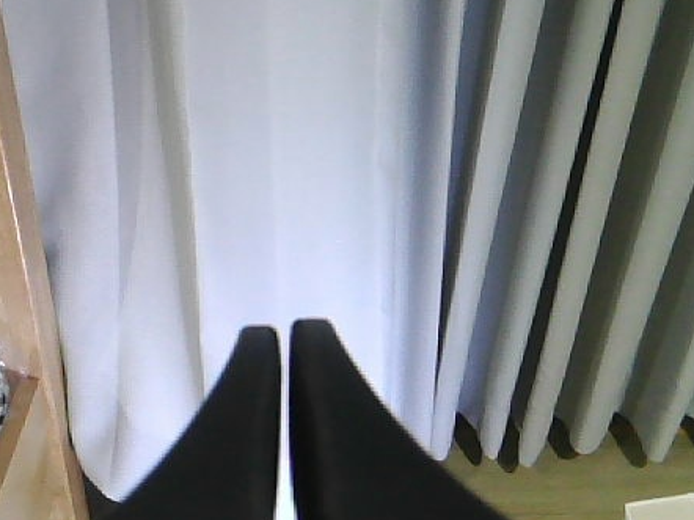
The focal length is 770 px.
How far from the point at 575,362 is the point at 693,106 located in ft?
1.51

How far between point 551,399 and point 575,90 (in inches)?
19.86

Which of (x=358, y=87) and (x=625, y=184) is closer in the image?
(x=358, y=87)

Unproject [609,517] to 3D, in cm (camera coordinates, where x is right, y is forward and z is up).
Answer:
(39.8, 128.5, -38.9)

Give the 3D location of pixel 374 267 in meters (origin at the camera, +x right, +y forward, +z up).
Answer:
(0.033, 0.930, -0.009)

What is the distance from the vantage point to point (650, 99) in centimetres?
102.8

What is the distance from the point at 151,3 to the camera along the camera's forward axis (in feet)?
2.43

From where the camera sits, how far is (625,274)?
1132mm

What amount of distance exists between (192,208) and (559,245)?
557 millimetres

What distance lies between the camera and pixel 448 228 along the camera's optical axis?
1087 millimetres

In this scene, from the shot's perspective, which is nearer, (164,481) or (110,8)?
(164,481)

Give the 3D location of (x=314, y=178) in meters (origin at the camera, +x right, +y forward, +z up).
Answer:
(-0.035, 0.872, 0.091)

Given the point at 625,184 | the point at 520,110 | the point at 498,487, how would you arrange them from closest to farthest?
the point at 520,110, the point at 625,184, the point at 498,487

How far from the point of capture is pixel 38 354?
2.782ft

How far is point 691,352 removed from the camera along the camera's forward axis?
121.9cm

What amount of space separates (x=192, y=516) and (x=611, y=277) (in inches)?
45.94

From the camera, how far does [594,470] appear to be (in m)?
1.35

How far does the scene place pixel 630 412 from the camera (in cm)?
136.6

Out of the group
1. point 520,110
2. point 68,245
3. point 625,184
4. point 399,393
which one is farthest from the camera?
point 399,393

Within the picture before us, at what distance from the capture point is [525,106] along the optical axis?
102.2 centimetres

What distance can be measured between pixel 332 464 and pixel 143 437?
92.9 cm

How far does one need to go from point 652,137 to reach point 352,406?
1042 millimetres

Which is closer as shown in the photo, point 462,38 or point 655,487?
point 462,38
